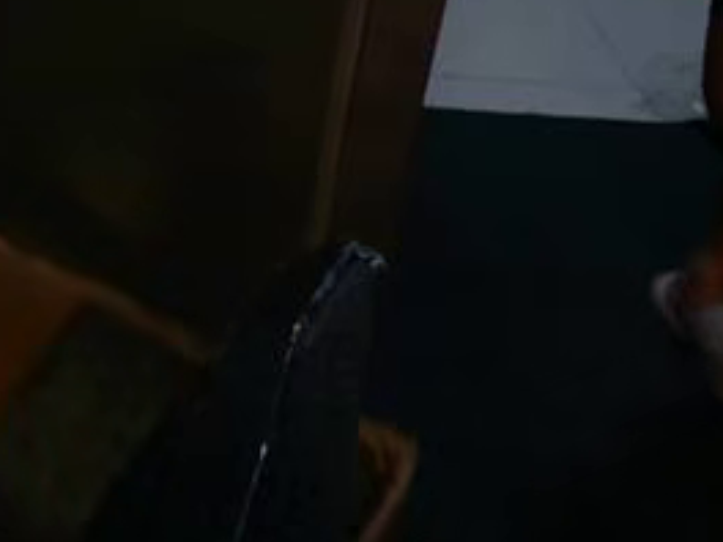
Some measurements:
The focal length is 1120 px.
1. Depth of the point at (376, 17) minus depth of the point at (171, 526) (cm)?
60.2
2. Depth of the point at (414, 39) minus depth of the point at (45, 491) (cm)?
22.2
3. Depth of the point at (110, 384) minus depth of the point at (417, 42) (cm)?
-19.3
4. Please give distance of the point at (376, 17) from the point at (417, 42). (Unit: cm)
3.1
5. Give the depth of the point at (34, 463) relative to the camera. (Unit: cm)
47.3
